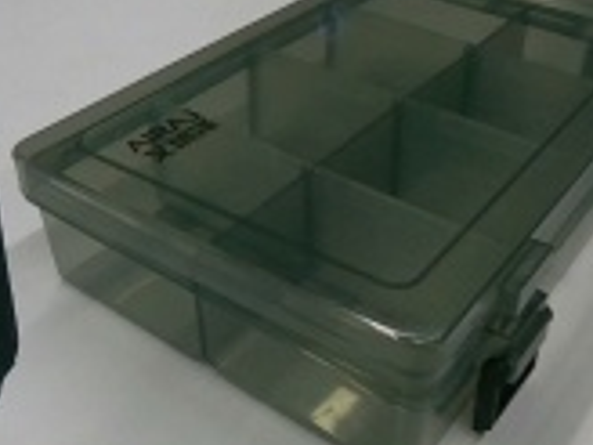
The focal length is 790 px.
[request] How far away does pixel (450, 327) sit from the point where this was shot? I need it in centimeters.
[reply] 15.7 centimeters
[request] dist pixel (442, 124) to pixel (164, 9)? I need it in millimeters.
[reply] 218 millimeters
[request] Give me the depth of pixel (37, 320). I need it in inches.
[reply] 9.1 inches
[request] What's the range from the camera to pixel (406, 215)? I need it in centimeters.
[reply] 19.8 centimeters
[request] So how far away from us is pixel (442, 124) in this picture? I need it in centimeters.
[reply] 24.3 centimeters
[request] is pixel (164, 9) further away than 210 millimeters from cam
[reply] yes
